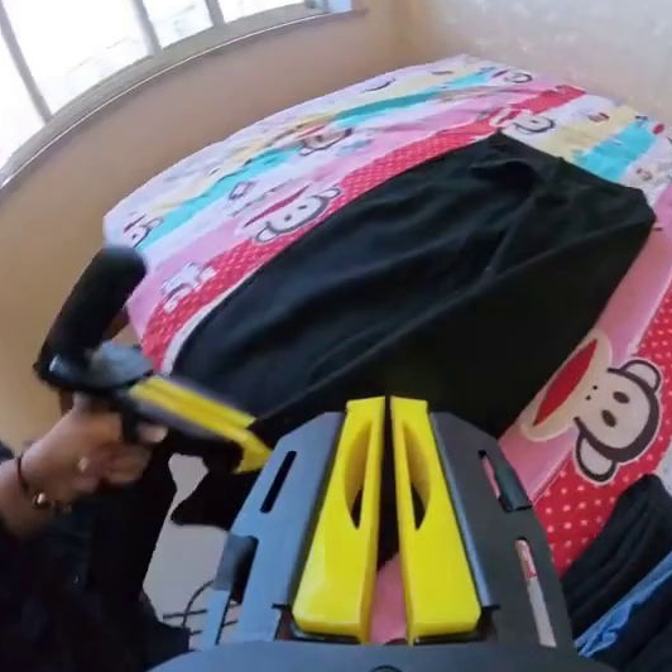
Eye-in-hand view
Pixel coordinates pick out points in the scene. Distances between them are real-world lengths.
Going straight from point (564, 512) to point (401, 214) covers 0.515 m.
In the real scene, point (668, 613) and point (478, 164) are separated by 0.746 m, point to point.
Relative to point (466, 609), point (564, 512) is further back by 0.233 m.
